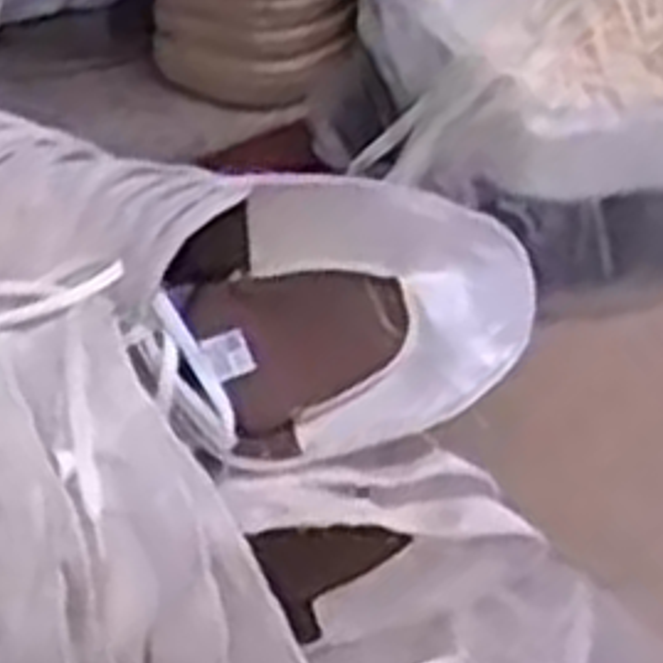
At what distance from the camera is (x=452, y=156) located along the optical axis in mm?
1269

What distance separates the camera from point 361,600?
1065 millimetres

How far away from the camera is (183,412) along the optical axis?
3.102ft

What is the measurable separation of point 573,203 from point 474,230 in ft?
1.02

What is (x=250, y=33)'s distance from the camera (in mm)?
1539

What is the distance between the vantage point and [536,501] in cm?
126.3

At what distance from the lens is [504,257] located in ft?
3.24

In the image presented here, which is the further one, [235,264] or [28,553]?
[235,264]

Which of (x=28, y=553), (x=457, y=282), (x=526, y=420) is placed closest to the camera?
(x=28, y=553)

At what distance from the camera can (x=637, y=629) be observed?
1089 millimetres

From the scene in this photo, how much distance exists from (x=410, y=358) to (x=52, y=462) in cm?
26.6

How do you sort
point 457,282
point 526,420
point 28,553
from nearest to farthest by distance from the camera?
1. point 28,553
2. point 457,282
3. point 526,420

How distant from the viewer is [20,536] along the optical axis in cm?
78.4

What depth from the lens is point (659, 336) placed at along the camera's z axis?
4.173ft

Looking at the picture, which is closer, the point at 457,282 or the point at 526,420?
the point at 457,282

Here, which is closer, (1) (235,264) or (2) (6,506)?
(2) (6,506)

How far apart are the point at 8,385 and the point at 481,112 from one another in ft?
1.77

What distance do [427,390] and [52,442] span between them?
0.26 metres

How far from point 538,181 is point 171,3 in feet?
1.52

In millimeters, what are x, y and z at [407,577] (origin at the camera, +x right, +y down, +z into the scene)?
(44, 145, 1050)

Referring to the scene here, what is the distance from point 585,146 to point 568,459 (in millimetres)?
226

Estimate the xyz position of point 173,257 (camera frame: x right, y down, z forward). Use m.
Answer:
(-0.084, -0.039, 0.922)

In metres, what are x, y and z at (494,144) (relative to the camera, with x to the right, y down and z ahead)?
(0.117, -0.135, 1.255)
